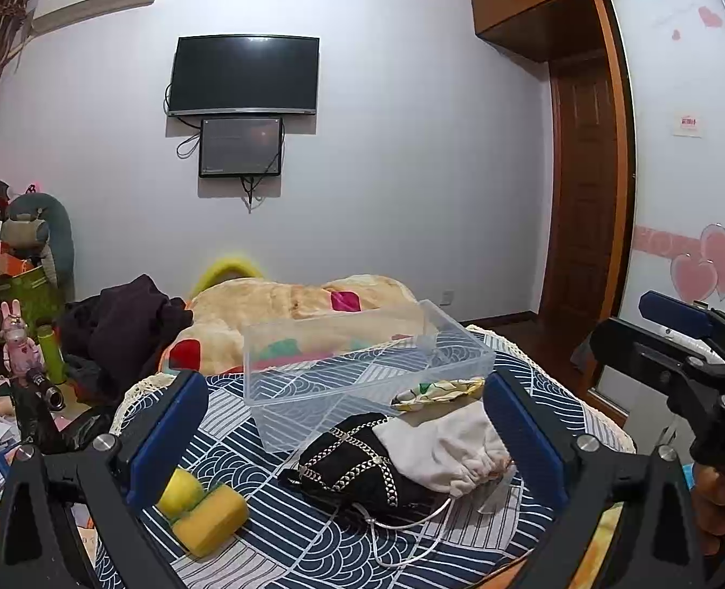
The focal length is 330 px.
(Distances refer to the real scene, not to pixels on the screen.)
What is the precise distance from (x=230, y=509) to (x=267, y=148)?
151.3 cm

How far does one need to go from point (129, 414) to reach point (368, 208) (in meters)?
1.576

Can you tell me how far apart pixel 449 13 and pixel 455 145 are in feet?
3.171

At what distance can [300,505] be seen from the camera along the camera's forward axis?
0.241m

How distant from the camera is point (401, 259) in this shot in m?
1.900

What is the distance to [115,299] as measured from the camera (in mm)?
683

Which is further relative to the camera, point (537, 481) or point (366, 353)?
point (366, 353)

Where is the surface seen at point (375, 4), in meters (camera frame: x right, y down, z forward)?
(0.104, -1.679, 1.374)

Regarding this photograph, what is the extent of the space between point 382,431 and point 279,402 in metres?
0.092

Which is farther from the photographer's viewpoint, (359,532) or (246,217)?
(246,217)

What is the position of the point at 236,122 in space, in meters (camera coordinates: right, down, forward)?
(-0.584, -0.797, 1.312)

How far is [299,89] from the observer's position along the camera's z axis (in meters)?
1.368

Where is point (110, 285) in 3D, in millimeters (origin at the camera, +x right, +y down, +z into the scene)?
(-1310, -30, 1368)

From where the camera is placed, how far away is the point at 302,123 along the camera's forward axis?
148.7cm

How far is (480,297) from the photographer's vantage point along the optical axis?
7.227 ft

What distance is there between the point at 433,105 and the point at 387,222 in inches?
30.12

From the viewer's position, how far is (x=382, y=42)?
147.1cm

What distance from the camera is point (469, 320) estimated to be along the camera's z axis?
7.292 ft

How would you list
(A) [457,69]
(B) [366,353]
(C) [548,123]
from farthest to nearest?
(C) [548,123]
(A) [457,69]
(B) [366,353]

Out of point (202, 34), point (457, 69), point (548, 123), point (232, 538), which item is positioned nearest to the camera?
point (232, 538)

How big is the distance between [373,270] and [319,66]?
1168 mm

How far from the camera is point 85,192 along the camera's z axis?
117.9 cm

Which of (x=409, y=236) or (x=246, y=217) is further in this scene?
(x=409, y=236)
